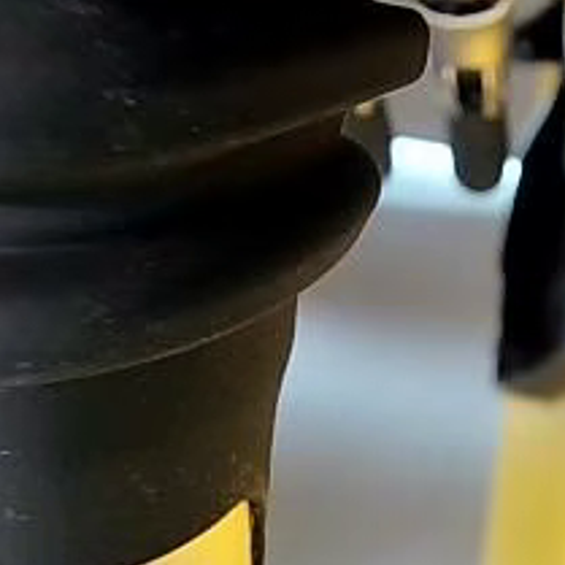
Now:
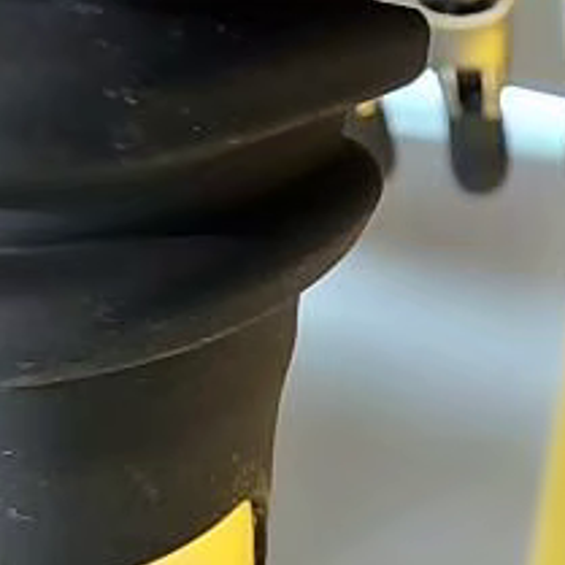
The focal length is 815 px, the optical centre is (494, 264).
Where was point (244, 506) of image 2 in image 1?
on the gripper
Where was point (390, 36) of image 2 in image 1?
on the gripper
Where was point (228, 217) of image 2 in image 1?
on the gripper
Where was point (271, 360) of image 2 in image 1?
on the gripper
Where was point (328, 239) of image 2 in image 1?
on the gripper
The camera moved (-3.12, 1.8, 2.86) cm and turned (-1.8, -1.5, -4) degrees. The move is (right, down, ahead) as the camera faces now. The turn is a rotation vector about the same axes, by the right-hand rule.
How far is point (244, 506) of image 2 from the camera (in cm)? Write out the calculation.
In image 1: it moves with the camera, so can't triangulate
Estimated depth ≈ 8.2 cm
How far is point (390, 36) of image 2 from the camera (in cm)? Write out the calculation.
In image 1: it moves with the camera, so can't triangulate
Estimated depth ≈ 6.7 cm
